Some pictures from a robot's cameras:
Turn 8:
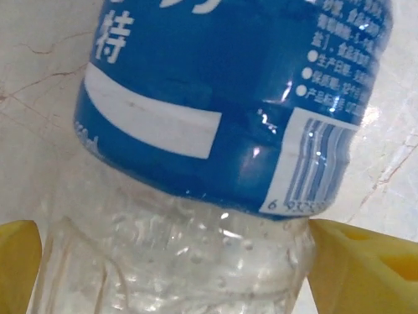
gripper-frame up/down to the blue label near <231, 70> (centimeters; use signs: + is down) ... -5.6
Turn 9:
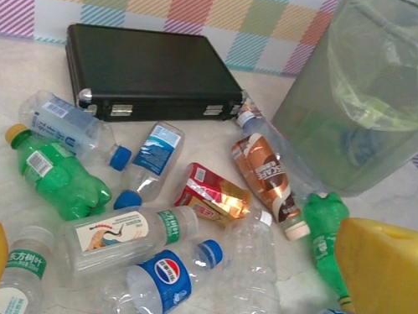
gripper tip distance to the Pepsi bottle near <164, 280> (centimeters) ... 26.5
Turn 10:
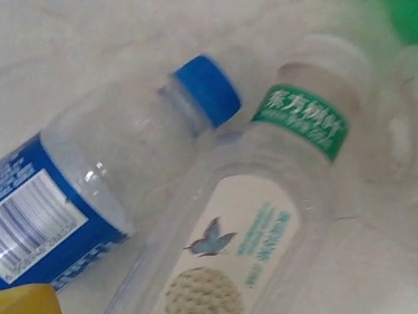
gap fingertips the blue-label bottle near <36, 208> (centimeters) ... 10.1
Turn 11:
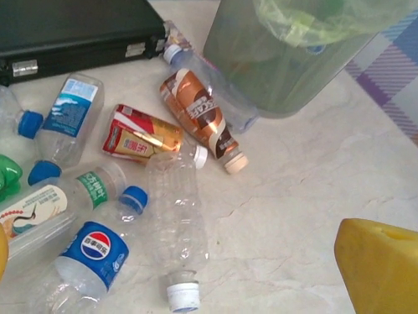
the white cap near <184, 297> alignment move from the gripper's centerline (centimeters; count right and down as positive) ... (1.5, 21.4)
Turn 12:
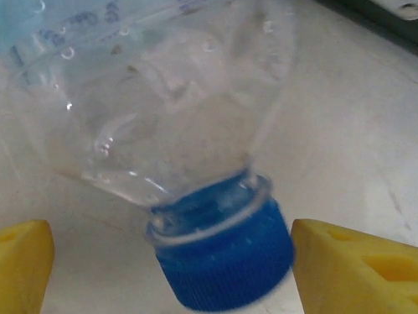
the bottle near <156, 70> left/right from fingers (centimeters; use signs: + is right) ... -0.3
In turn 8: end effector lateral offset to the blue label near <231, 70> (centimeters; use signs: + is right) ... 0.9
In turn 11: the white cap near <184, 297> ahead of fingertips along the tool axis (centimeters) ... 13.0
